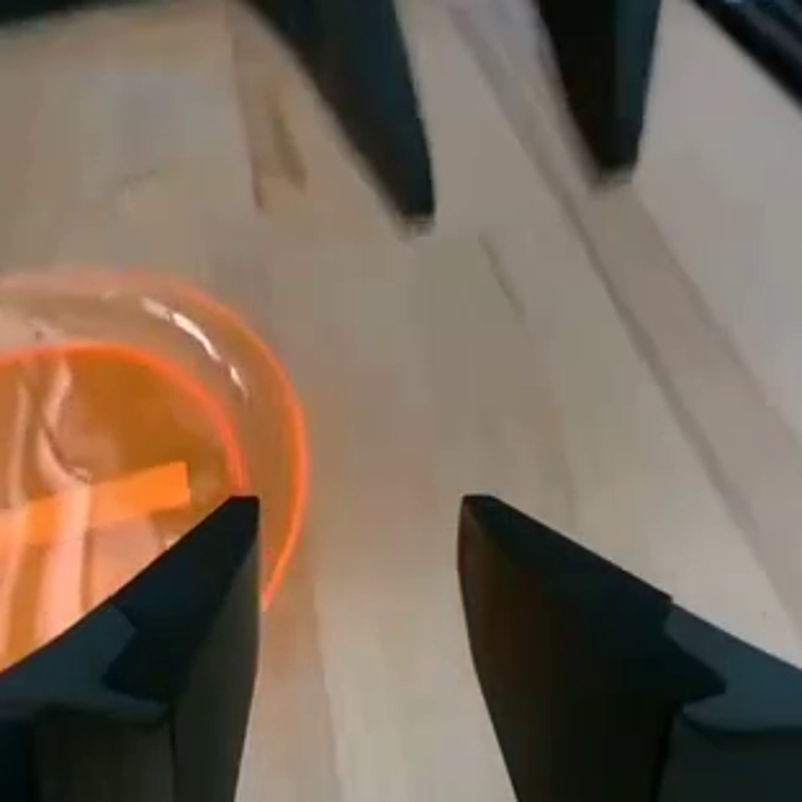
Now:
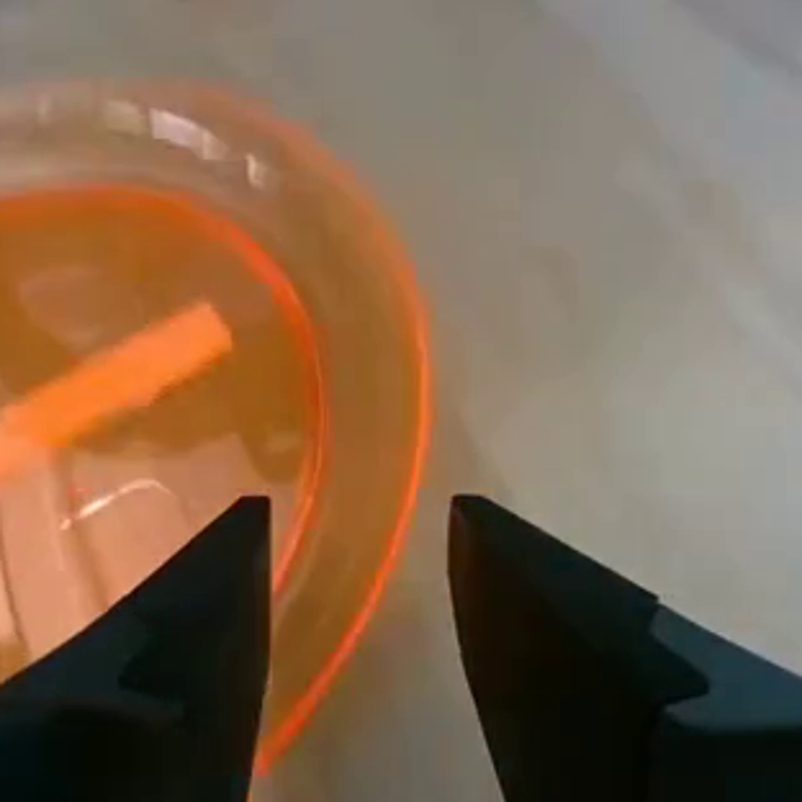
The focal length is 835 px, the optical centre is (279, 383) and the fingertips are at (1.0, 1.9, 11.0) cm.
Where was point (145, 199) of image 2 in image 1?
[169, 370]
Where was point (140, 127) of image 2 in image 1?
[170, 321]
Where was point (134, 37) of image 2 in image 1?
[209, 239]
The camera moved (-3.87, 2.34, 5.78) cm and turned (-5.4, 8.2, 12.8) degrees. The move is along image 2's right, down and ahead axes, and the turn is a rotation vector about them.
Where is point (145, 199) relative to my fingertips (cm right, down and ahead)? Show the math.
In image 1: (169, 370)
Lens distortion: small
With the camera's turn undone = (169, 370) rotated by (5.4, -8.2, -12.8) degrees = (35, 329)
Parallax in y = 329 - 199 = 130 px
Pixels from centre = 329 - 383 = -54 px
Depth = (focal length * move down - pixels from centre * move ahead) / parallax = (835 * 2.34 - (-54) * 5.78) / 130 = (1953.9 - (-312.12)) / 130 = 2266.02 / 130 = 17.4 cm
Right of the camera = (x - centre x) * depth / focal length = (145 - 279) * 17.4 / 835 = -2.8 cm
Down from the camera = (y - centre y) * depth / focal length = (199 - 383) * 17.4 / 835 = -3.8 cm
From the fingertips = (right, down, depth) - fingertips = (-2.8, -3.8, 17.4) - (1.0, 1.9, 11.0) = (-3.8, -5.7, 6.4) cm
Is that point where the fingertips would close? no
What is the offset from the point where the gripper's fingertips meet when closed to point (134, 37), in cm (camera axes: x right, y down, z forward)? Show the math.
In image 1: (209, 239)
Lens distortion: small
With the camera's turn undone = (209, 239) rotated by (5.4, -8.2, -12.8) degrees = (44, 186)
Parallax in y = 186 - 37 = 149 px
Pixels from centre = 186 - 383 = -197 px
Depth = (focal length * move down - pixels from centre * move ahead) / parallax = (835 * 2.34 - (-197) * 5.78) / 149 = (1953.9 - (-1138.66)) / 149 = 3092.56 / 149 = 20.8 cm
Right of the camera = (x - centre x) * depth / focal length = (134 - 279) * 20.8 / 835 = -3.6 cm
Down from the camera = (y - centre y) * depth / focal length = (37 - 383) * 20.8 / 835 = -8.6 cm
From the fingertips = (right, down, depth) - fingertips = (-3.6, -8.6, 20.8) - (1.0, 1.9, 11.0) = (-4.6, -10.5, 9.8) cm
Is that point where the fingertips would close? no
